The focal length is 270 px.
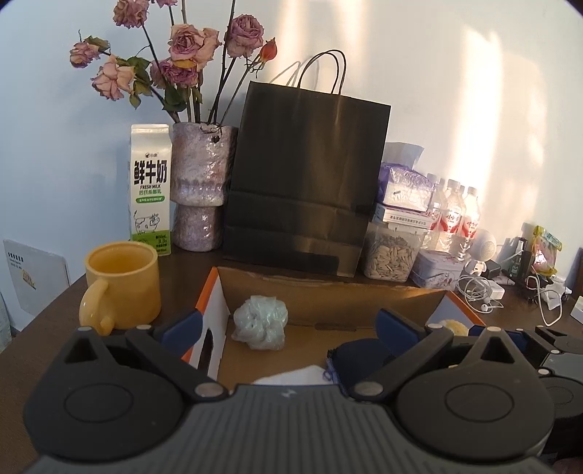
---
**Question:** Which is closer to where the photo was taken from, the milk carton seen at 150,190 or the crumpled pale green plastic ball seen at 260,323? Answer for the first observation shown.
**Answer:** crumpled pale green plastic ball

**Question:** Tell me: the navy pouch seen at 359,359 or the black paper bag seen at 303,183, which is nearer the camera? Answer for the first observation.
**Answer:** navy pouch

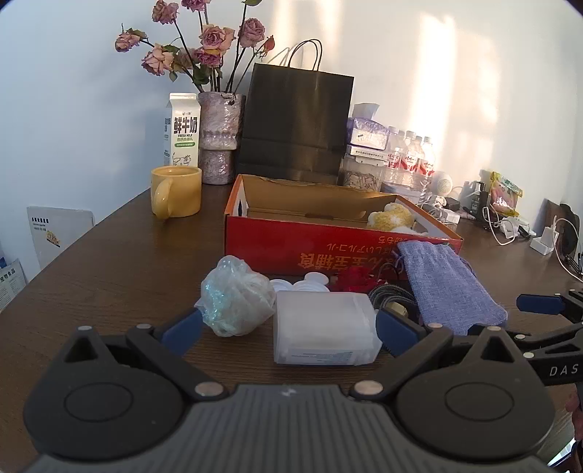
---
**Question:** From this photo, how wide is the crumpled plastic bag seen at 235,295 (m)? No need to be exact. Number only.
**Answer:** 0.06

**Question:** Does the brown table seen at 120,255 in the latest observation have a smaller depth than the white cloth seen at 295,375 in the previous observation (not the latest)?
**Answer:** no

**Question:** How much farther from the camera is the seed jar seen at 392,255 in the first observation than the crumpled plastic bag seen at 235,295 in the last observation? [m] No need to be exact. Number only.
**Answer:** 0.30

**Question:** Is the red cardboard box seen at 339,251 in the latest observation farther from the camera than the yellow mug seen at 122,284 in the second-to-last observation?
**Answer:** yes

